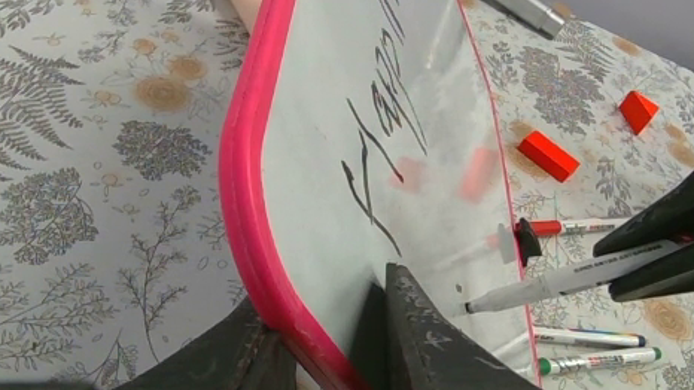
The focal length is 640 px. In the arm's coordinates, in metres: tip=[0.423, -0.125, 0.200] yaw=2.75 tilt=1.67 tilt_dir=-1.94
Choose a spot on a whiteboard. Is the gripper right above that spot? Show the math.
Whiteboard: at (364, 167)
Going straight down, the gripper lands at: (337, 280)
Gap right in the picture ≈ 0.003 m
Gap up in the picture ≈ 0.028 m
Picture right, in the arm's axes = (cos(yaw), sin(yaw)) = (cos(2.75), sin(2.75)) = (-0.924, 0.382)
Picture up, in the arm's axes = (-sin(yaw), cos(yaw)) = (-0.382, -0.924)
Move = gap right × picture right + gap up × picture up = 0.003 × (-0.924, 0.382) + 0.028 × (-0.382, -0.924) = (-0.013, -0.025) m
Goal = tip + move = (0.423, -0.125) + (-0.013, -0.025) = (0.410, -0.150) m
Length of the move = √((-0.013)² + (-0.025)²) = 0.028 m
Lined up (within 0.02 m)? 0.028 ≥ 0.02, so no
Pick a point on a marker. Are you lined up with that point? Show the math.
Marker: at (600, 360)
Going straight down, the gripper lands at: (337, 280)
Gap right in the picture ≈ 0.234 m
Gap up in the picture ≈ 0.131 m, after correcting for the viewing angle (in raw pixels, the point is below the landing spot)
Picture right, in the arm's axes = (cos(yaw), sin(yaw)) = (cos(2.75), sin(2.75)) = (-0.924, 0.382)
Picture up, in the arm's axes = (-sin(yaw), cos(yaw)) = (-0.382, -0.924)
Move = gap right × picture right + gap up × picture up = 0.234 × (-0.924, 0.382) + 0.131 × (-0.382, -0.924) = (-0.266, -0.032) m
Goal = tip + move = (0.423, -0.125) + (-0.266, -0.032) = (0.157, -0.157) m
Length of the move = √((-0.266)² + (-0.032)²) = 0.268 m
Lined up (within 0.02 m)? 0.268 ≥ 0.02, so no
